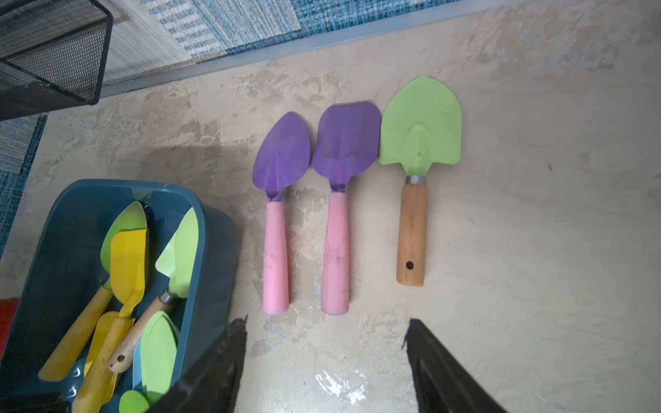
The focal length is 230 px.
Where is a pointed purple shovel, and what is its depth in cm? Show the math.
Location: (283, 155)
Opposite edges: (263, 291), (289, 112)
Apparent size = √((289 − 263)² + (291 − 112)²) = 181 px
Physical size ≈ 19.3 cm
Depth = focal length × physical size / apparent size = 230 × 19.3 / 181 = 24.5 cm
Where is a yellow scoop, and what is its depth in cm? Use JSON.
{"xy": [129, 243], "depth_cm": 30.3}
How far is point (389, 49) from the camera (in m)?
0.261
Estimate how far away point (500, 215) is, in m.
0.195
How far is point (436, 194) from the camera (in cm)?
21.5
